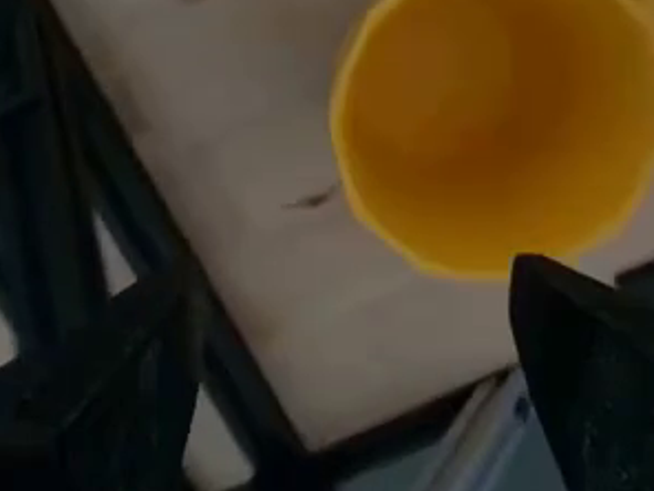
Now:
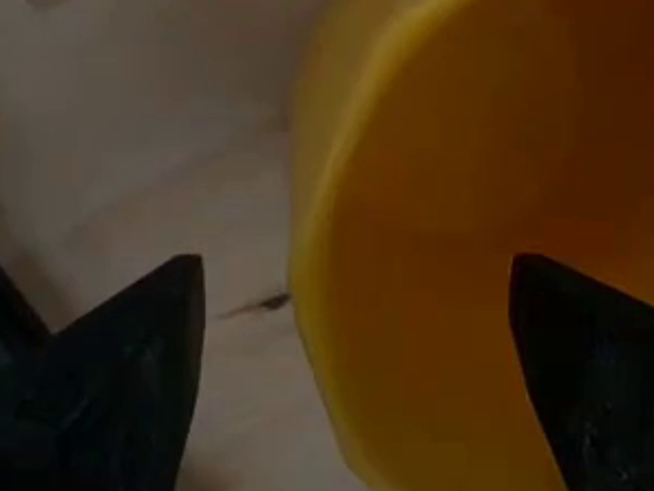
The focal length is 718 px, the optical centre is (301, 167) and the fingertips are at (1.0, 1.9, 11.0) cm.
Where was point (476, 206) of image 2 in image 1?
[452, 143]
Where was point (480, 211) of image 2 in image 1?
[455, 146]
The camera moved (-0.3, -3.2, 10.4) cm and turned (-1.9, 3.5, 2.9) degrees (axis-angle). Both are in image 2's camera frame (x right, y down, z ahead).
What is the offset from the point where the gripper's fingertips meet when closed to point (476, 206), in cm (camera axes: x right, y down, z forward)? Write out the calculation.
Match in image 1: (452, 143)
Lens distortion: small
Corrected for the turn = (452, 143) rotated by (1.9, -3.5, -2.9) degrees = (405, 113)
Disparity in y = 113 - 206 = -93 px
Pixels from centre = 113 - 167 = -54 px
Depth = (focal length * move down - pixels from centre * move ahead) / disparity = (718 * (-3.2) - (-54) * 10.4) / (-93) = (-2297.6 - (-561.6)) / (-93) = -1736 / (-93) = 18.7 cm
Right of the camera = (x - centre x) * depth / focal length = (476 - 301) * 18.7 / 718 = 4.6 cm
Down from the camera = (y - centre y) * depth / focal length = (206 - 167) * 18.7 / 718 = 1.0 cm
Offset = (right, down, depth) - fingertips = (4.6, 1.0, 18.7) - (1.0, 1.9, 11.0) = (3.6, -0.9, 7.7) cm
Between the fingers? no
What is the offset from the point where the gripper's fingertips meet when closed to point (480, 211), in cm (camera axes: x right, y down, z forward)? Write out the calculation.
Match in image 1: (455, 146)
Lens distortion: small
Corrected for the turn = (455, 146) rotated by (1.9, -3.5, -2.9) degrees = (408, 116)
Disparity in y = 116 - 211 = -95 px
Pixels from centre = 116 - 167 = -51 px
Depth = (focal length * move down - pixels from centre * move ahead) / disparity = (718 * (-3.2) - (-51) * 10.4) / (-95) = (-2297.6 - (-530.4)) / (-95) = -1767.2 / (-95) = 18.6 cm
Right of the camera = (x - centre x) * depth / focal length = (480 - 301) * 18.6 / 718 = 4.6 cm
Down from the camera = (y - centre y) * depth / focal length = (211 - 167) * 18.6 / 718 = 1.1 cm
Offset = (right, down, depth) - fingertips = (4.6, 1.1, 18.6) - (1.0, 1.9, 11.0) = (3.6, -0.8, 7.6) cm
Between the fingers? no
